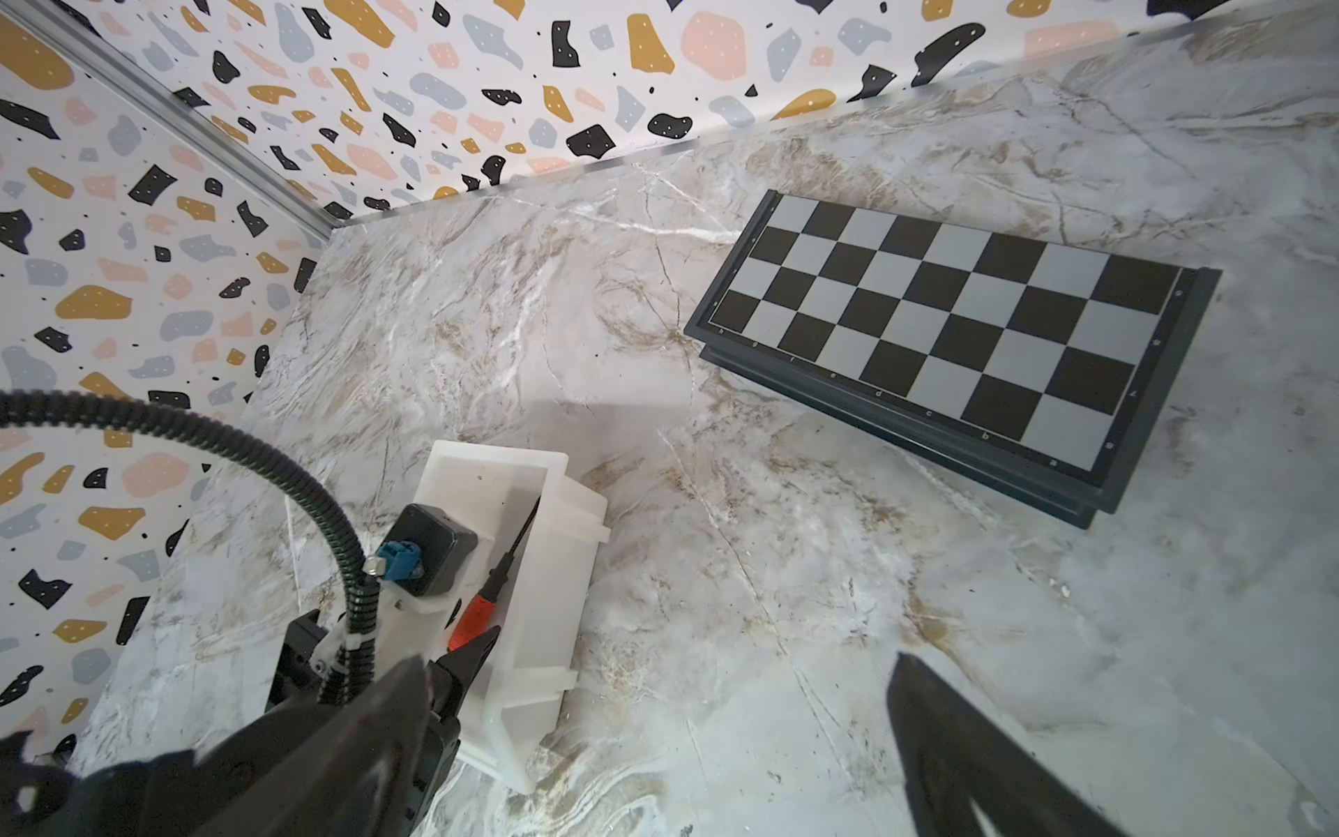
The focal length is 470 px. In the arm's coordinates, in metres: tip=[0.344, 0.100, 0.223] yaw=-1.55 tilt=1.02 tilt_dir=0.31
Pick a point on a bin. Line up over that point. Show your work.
Bin: pixel (558, 579)
Where the gripper would land: (808, 679)
Error right in the picture ≈ -0.138 m
Error up in the picture ≈ 0.054 m
Picture right, in the arm's axes = (cos(yaw), sin(yaw)) = (cos(-1.55), sin(-1.55)) = (0.021, -1.000)
Picture up, in the arm's axes = (-sin(yaw), cos(yaw)) = (1.000, 0.021)
Move = error right × picture right + error up × picture up = -0.138 × (0.021, -1.000) + 0.054 × (1.000, 0.021) = (0.051, 0.139) m
New position = tip + move = (0.344, 0.100) + (0.051, 0.139) = (0.395, 0.239) m
Length of the move = √(0.051² + 0.139²) = 0.148 m
Lined up before the move (within 0.02 m)? 0.148 ≥ 0.02, so no
